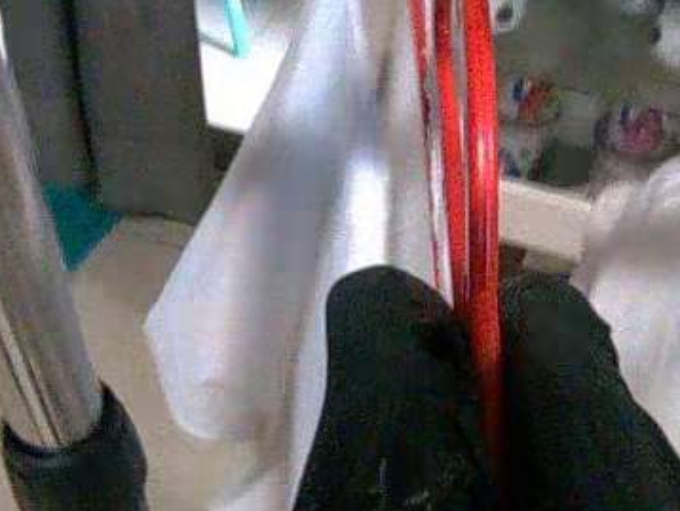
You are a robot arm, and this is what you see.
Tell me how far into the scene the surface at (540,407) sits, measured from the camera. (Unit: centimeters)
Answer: 6.8
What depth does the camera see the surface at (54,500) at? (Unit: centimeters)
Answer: 19.4
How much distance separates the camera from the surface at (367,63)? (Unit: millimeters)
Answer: 186
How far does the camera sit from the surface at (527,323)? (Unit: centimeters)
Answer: 7.7
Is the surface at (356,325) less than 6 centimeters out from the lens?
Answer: Nope.
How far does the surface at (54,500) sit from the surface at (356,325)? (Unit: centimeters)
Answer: 14.4
